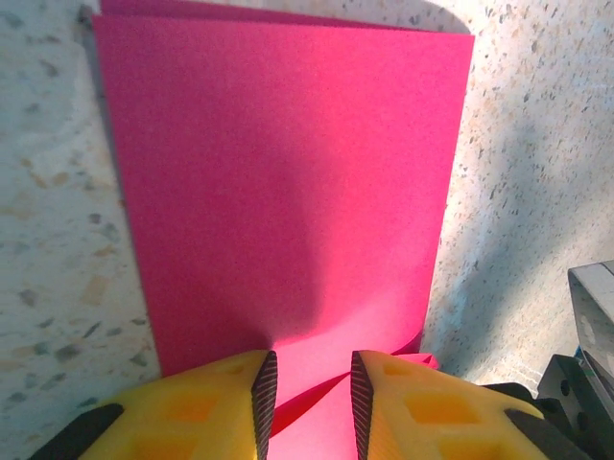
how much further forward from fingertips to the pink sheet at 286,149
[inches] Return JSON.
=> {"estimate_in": 0.2}
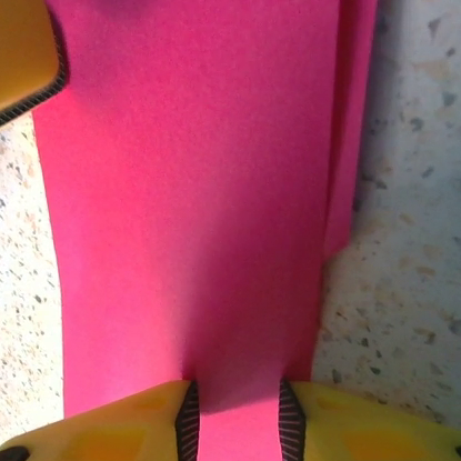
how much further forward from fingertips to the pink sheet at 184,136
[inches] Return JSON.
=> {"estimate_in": 0.6}
